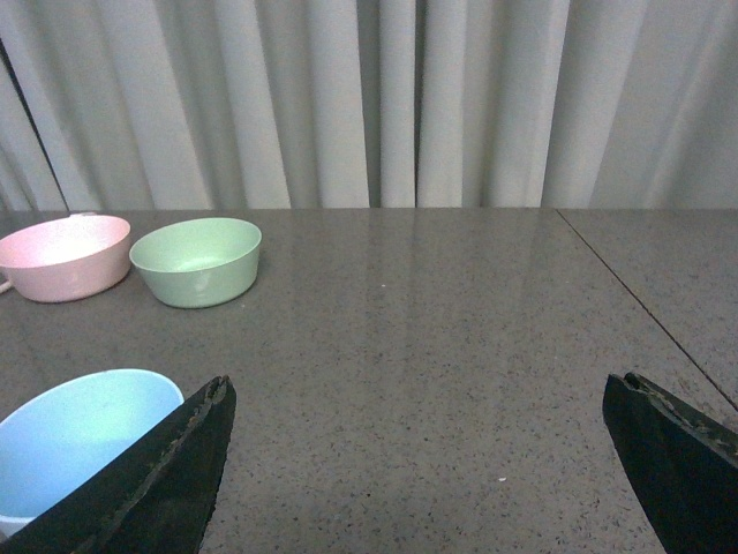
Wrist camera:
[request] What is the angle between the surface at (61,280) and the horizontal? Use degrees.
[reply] 77
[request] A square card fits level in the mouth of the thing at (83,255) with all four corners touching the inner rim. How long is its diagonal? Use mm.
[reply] 107
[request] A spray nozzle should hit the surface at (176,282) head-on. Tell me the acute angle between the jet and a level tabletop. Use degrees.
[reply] 14
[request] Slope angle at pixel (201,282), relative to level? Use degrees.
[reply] 75
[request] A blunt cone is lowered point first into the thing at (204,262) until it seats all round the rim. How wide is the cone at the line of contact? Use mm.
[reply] 115
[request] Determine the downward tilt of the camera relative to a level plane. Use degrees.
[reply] 29
